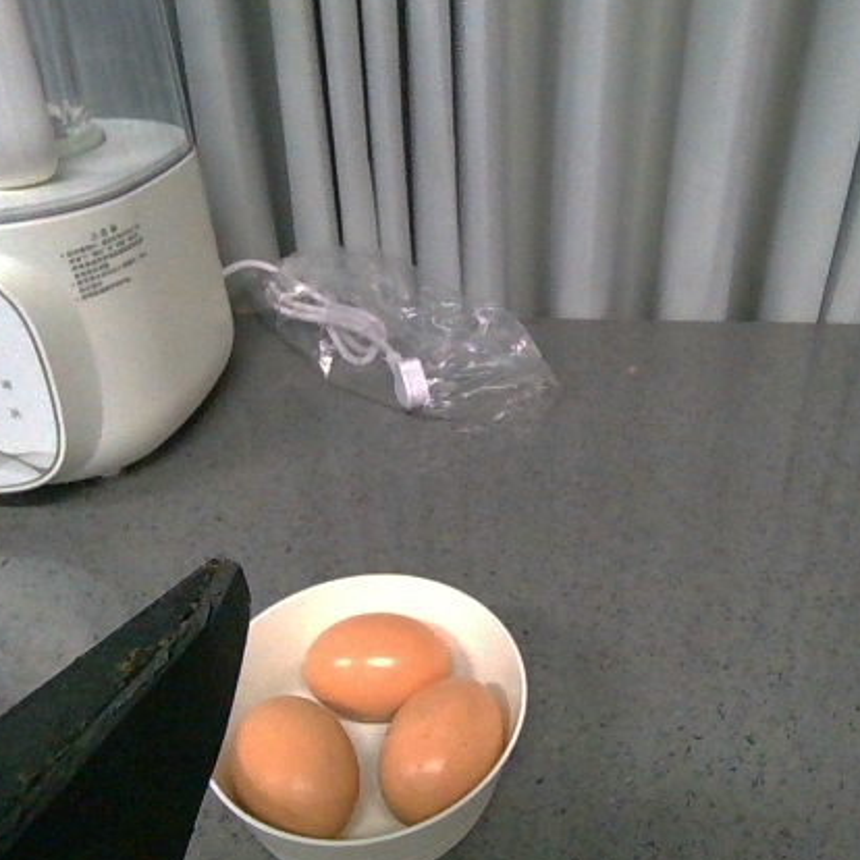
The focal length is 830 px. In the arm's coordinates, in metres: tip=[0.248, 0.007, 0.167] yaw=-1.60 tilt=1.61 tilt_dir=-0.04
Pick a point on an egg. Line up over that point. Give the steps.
Egg: pixel (372, 659)
Spot straight below the gripper: below the image
Gap right in the image ≈ -0.063 m
Gap up in the image ≈ 0.158 m
Image right, in the arm's axes = (cos(yaw), sin(yaw)) = (cos(-1.60), sin(-1.60)) = (-0.029, -1.000)
Image up, in the arm's axes = (-sin(yaw), cos(yaw)) = (1.000, -0.029)
Move = gap right * image right + gap up * image up = -0.063 * (-0.029, -1.000) + 0.158 * (1.000, -0.029) = (0.160, 0.058) m
New position = tip + move = (0.248, 0.007) + (0.160, 0.058) = (0.408, 0.065) m
Length of the move = sqrt(0.160^2 + 0.058^2) = 0.170 m
Lined up before moving (within 0.02 m)? 0.170 >= 0.02, so no
